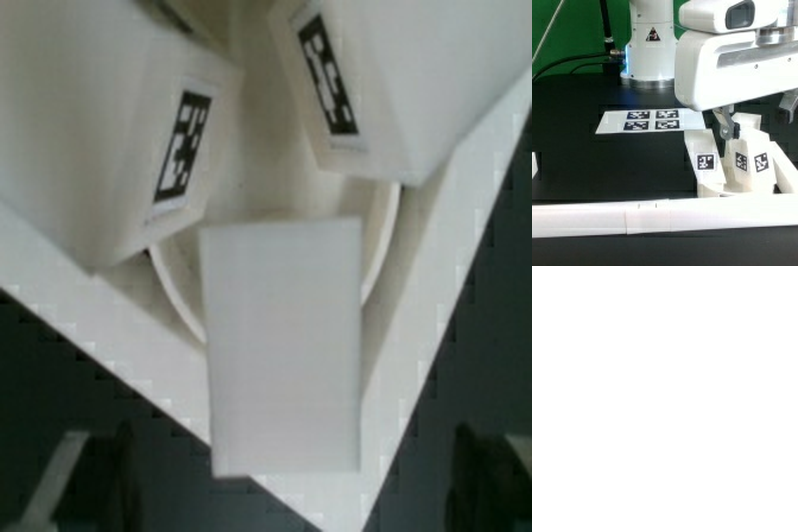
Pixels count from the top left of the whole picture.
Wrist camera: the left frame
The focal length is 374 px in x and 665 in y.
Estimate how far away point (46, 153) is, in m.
0.078
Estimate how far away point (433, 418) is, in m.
0.192
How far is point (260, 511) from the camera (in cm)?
20.1
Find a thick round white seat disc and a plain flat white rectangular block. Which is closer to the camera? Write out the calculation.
Thick round white seat disc: pixel (171, 281), depth ≈ 14.4 cm
Plain flat white rectangular block: pixel (291, 345), depth ≈ 8.3 cm
Compare the depths: 8.3 < 14.4
Closer to the camera: plain flat white rectangular block
